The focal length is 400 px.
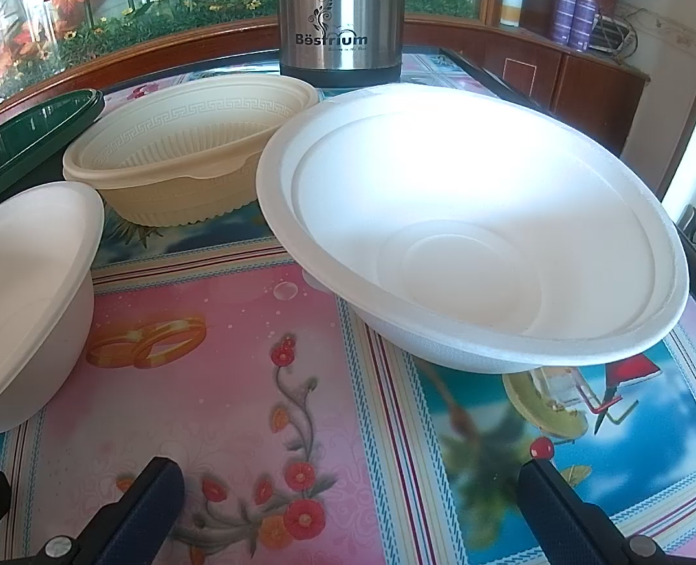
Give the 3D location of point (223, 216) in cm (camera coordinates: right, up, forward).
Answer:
(-6.8, 3.8, 21.1)

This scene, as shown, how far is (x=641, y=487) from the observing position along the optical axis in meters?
0.104

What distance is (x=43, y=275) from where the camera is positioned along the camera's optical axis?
159 millimetres

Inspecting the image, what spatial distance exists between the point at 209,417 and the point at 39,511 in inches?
3.20

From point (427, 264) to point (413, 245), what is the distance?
1.3cm

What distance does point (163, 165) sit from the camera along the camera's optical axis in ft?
0.524

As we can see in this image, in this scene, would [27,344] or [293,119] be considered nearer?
[27,344]

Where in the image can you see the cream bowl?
[187,149]

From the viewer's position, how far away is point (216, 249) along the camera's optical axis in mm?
192

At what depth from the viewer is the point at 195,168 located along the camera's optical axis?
6.64 inches

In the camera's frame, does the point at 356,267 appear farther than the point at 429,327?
Yes

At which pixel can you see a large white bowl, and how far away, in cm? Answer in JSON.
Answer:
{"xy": [471, 233], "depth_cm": 18.7}

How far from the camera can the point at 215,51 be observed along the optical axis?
97.2cm

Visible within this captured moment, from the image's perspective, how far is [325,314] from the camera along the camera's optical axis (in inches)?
6.38

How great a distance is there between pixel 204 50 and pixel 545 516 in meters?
1.237

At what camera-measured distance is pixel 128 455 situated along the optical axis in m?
0.117

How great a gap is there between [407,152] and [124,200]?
0.140 m

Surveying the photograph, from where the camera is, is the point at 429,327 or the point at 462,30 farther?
the point at 462,30

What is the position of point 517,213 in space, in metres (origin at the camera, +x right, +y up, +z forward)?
(0.084, 0.037, 0.186)

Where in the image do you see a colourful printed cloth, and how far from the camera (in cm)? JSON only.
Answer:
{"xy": [239, 362], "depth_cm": 14.5}
